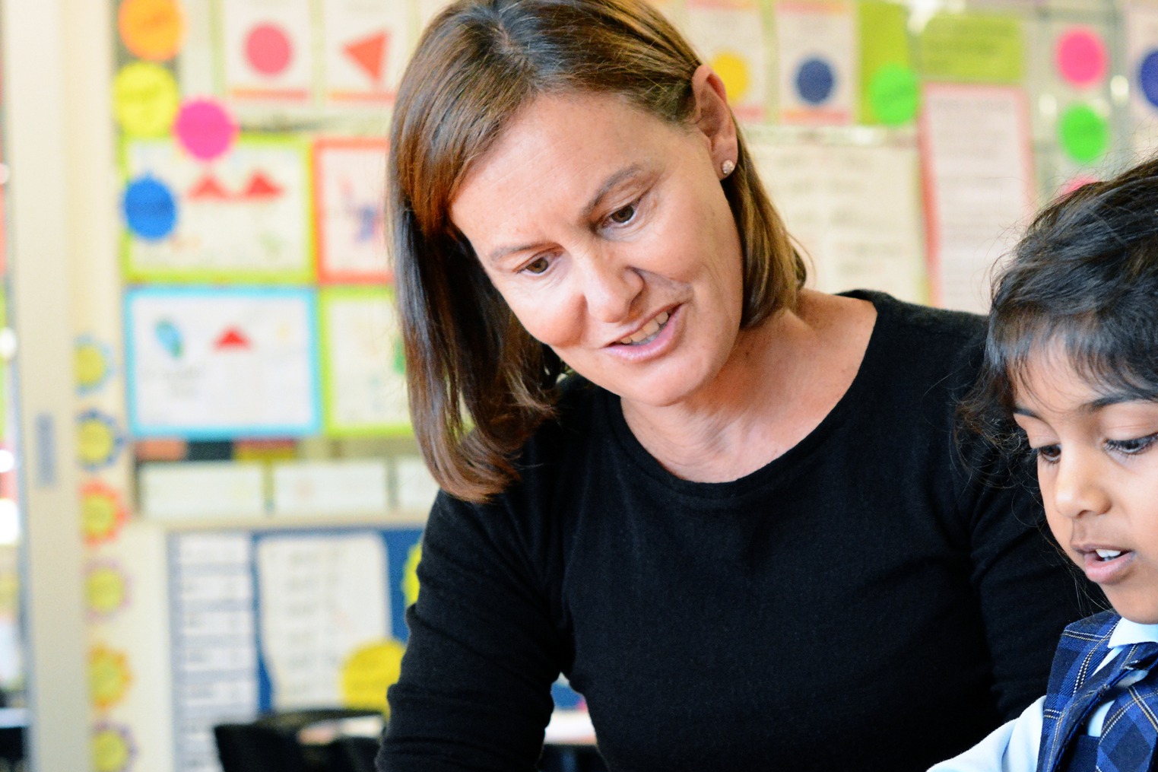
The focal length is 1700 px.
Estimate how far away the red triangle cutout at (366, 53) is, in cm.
356.4
